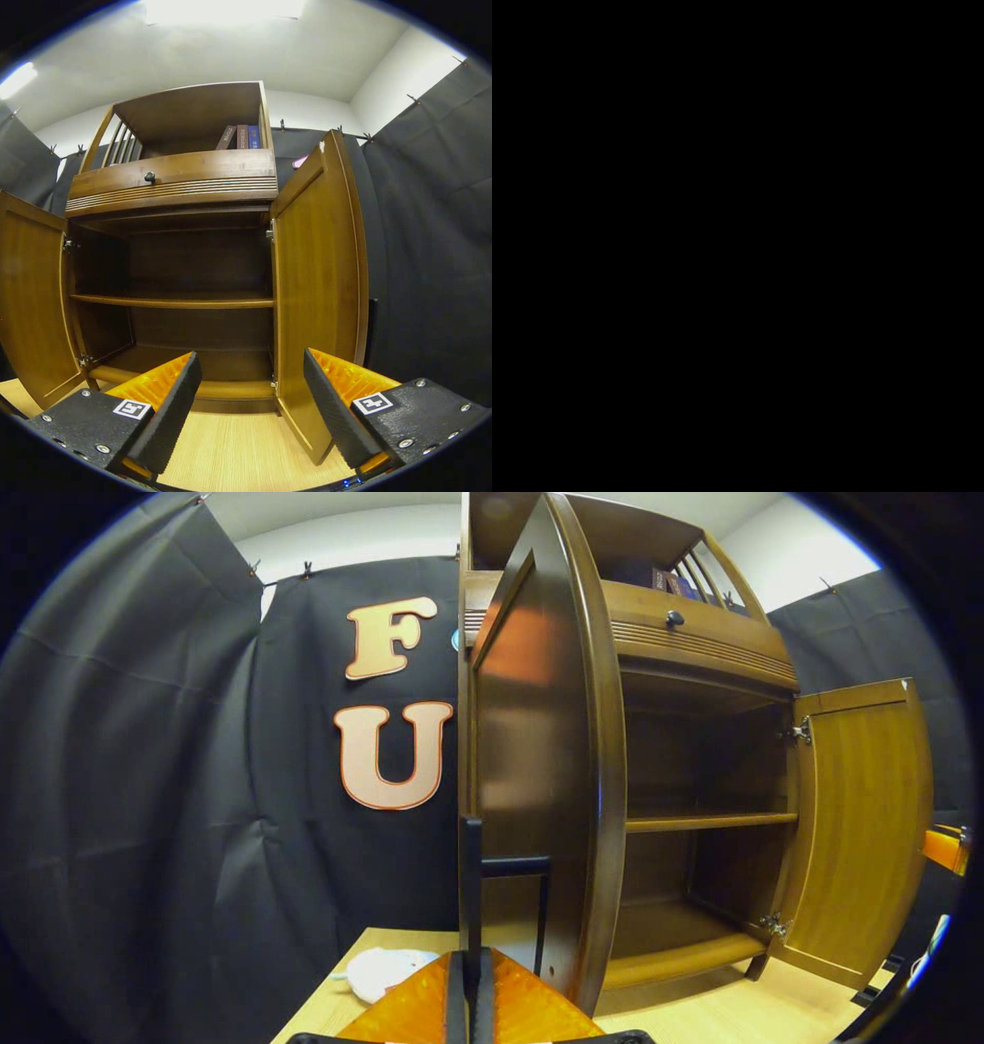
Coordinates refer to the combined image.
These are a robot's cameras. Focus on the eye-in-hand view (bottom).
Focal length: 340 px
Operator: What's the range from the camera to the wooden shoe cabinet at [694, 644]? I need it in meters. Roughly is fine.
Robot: Relative to the camera, the wooden shoe cabinet at [694, 644] sits at a depth of 0.35 meters.
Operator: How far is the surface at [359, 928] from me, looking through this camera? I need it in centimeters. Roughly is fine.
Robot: The range from the camera to the surface at [359, 928] is 80 centimeters.
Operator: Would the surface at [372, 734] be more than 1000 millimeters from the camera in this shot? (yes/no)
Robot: No
